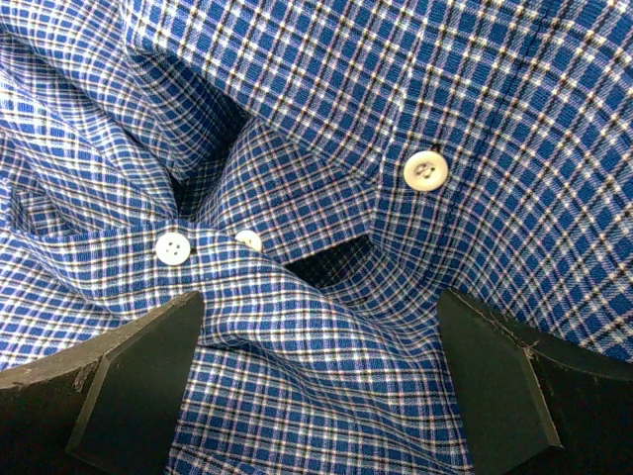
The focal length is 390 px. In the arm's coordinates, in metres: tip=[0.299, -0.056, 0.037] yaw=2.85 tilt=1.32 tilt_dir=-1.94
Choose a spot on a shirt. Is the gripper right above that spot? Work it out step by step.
Shirt: at (317, 104)
Spot straight below the gripper: (316, 301)
Error right in the picture ~ -0.015 m
Error up in the picture ~ 0.046 m
Picture right, in the arm's axes = (cos(yaw), sin(yaw)) = (cos(2.85), sin(2.85)) = (-0.958, 0.287)
Picture up, in the arm's axes = (-sin(yaw), cos(yaw)) = (-0.287, -0.958)
Move = error right * picture right + error up * picture up = -0.015 * (-0.958, 0.287) + 0.046 * (-0.287, -0.958) = (0.001, -0.048) m
Target = tip + move = (0.299, -0.056) + (0.001, -0.048) = (0.300, -0.104) m
Length of the move = sqrt(0.001**2 + (-0.048)**2) = 0.048 m
Lined up (within 0.02 m)? 0.048 >= 0.02, so no
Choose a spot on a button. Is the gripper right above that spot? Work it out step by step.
Button: at (172, 247)
Spot straight below the gripper: (316, 301)
Error right in the picture ~ -0.055 m
Error up in the picture ~ 0.021 m
Picture right, in the arm's axes = (cos(yaw), sin(yaw)) = (cos(2.85), sin(2.85)) = (-0.958, 0.287)
Picture up, in the arm's axes = (-sin(yaw), cos(yaw)) = (-0.287, -0.958)
Move = error right * picture right + error up * picture up = -0.055 * (-0.958, 0.287) + 0.021 * (-0.287, -0.958) = (0.047, -0.036) m
Target = tip + move = (0.299, -0.056) + (0.047, -0.036) = (0.346, -0.092) m
Length of the move = sqrt(0.047**2 + (-0.036)**2) = 0.059 m
Lined up (within 0.02 m)? 0.059 >= 0.02, so no
